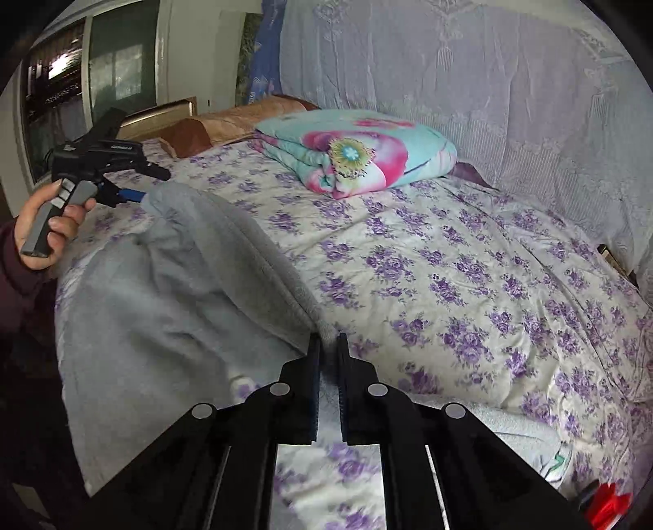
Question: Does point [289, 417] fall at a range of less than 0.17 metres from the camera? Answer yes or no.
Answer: Yes.

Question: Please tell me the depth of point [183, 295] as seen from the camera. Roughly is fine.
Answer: 0.26 metres.

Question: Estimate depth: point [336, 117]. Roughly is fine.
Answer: 0.60 metres.

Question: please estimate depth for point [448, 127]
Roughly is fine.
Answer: 0.57 metres.

